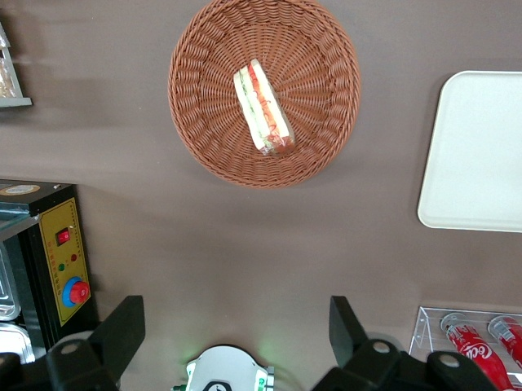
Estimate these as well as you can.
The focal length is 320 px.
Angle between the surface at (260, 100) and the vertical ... 52°
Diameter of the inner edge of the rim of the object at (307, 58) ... 27.7 centimetres
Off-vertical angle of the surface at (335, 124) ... 35°
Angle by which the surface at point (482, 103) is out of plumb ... 90°
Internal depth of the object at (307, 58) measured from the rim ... 4.3 centimetres
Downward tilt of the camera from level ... 70°
